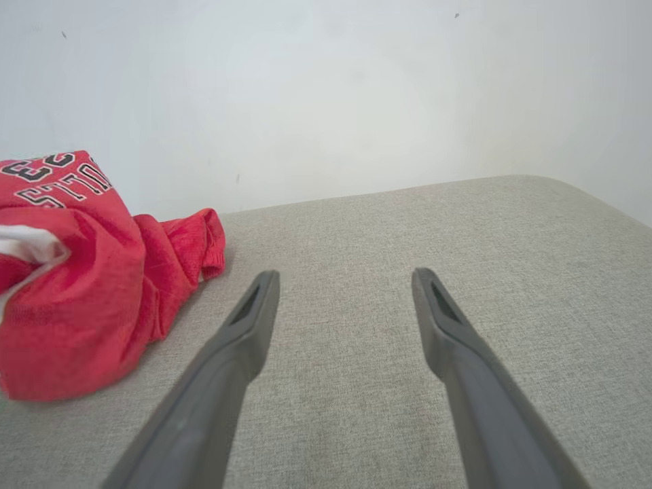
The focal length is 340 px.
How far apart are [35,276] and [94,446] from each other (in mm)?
99

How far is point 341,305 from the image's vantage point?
0.244 m

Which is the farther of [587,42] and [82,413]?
[587,42]

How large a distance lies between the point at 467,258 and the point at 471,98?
38.0cm

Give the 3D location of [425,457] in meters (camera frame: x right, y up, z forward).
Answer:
(0.048, -0.103, 0.149)

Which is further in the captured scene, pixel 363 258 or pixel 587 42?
pixel 587 42

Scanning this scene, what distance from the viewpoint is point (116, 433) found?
0.186 metres

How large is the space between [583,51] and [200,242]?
0.635 m

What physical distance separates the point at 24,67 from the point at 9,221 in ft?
1.624

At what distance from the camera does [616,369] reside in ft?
0.541

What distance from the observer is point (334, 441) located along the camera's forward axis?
16.3 cm

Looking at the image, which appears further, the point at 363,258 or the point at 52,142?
the point at 52,142

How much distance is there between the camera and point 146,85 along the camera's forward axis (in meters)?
0.542

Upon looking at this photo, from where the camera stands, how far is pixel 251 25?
50.4 cm

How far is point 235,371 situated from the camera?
0.257 ft

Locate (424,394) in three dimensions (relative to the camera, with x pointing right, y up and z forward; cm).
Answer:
(5.5, -8.3, 17.5)

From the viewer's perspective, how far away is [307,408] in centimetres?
18.0

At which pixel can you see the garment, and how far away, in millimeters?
(72, 271), 200 millimeters
